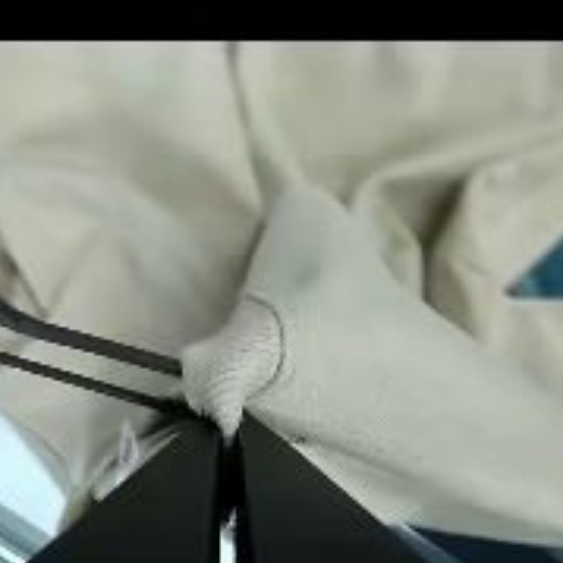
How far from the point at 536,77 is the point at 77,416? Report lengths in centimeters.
33.9cm.
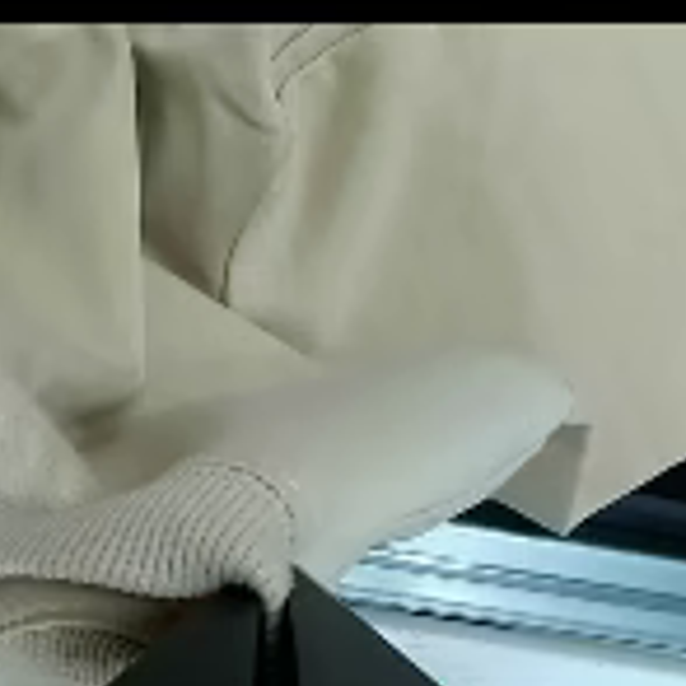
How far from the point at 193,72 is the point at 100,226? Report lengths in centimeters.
5.9cm.
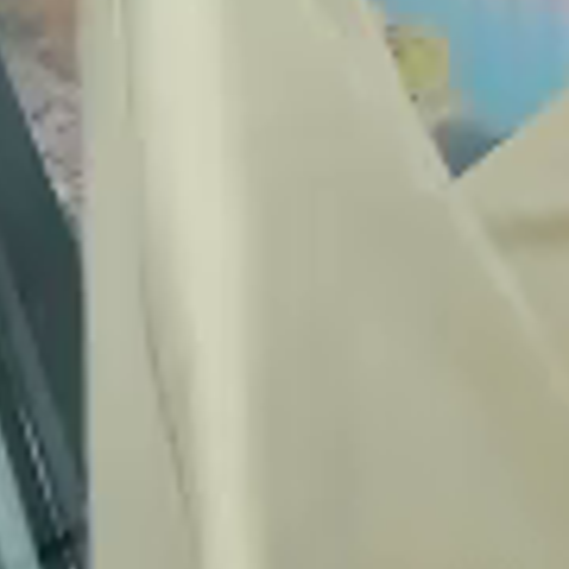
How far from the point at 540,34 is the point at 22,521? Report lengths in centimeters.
34.4cm.
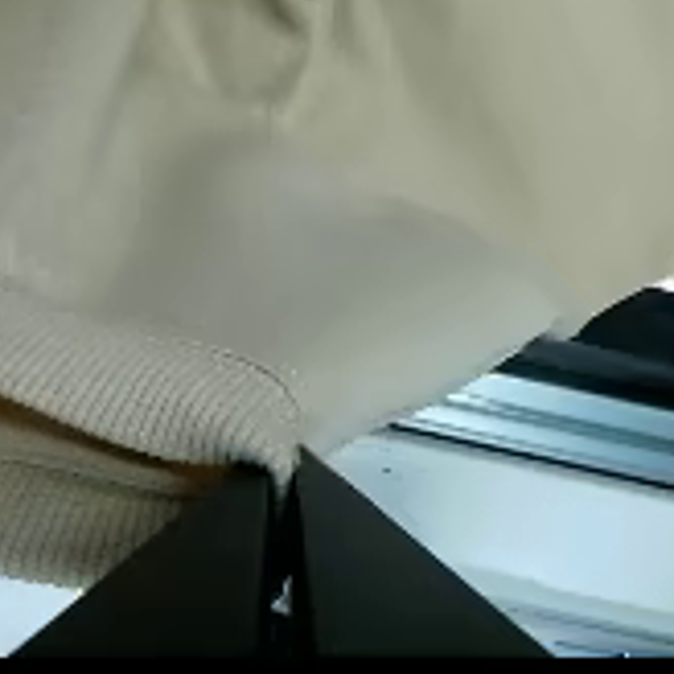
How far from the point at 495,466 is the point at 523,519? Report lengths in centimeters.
3.3cm.
